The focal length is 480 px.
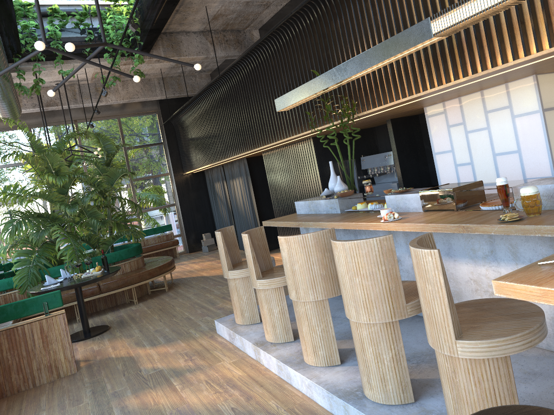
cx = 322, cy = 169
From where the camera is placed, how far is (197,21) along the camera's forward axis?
27.4 ft

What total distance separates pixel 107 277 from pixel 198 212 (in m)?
6.52

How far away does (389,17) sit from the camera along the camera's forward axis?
15.4 feet

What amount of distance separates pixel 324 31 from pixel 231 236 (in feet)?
8.68

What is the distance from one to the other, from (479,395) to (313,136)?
549 centimetres

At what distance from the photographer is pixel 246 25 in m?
9.07

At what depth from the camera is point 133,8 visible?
434 centimetres

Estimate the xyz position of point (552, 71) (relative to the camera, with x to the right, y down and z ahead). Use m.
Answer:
(2.22, -0.94, 4.65)

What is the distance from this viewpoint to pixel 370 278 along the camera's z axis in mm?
2703

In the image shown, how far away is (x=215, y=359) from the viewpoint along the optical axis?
4.46 meters

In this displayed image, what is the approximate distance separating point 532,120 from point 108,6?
23.7ft

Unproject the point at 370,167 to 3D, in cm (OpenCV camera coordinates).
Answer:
(75, -2, 745)

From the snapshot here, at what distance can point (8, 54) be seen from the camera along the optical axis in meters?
7.01

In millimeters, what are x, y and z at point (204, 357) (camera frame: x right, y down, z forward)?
(-1116, 1787, 4552)

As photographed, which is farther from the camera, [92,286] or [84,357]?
[92,286]

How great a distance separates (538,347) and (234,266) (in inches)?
118

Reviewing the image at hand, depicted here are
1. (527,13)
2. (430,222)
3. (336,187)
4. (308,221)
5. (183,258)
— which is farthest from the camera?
(183,258)

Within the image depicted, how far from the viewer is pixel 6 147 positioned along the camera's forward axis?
10.8 meters

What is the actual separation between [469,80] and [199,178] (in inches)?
387

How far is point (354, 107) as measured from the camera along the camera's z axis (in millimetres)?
5273

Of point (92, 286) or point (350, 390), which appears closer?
point (350, 390)

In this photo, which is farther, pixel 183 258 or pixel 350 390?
pixel 183 258

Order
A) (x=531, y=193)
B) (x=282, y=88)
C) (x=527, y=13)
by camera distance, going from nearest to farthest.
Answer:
(x=531, y=193) → (x=527, y=13) → (x=282, y=88)
